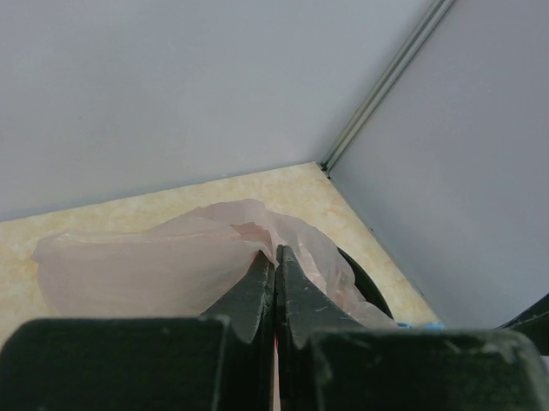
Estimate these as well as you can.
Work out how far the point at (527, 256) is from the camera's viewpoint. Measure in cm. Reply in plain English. Seen from the camera, the point at (527, 256) lies at a depth of 74.3 centimeters.
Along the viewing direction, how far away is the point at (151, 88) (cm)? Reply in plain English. Measured from the camera, the point at (151, 88) is 55.2 centimeters away.
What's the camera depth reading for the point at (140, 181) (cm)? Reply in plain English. From the lens, the point at (140, 181) is about 70.3 centimeters away.
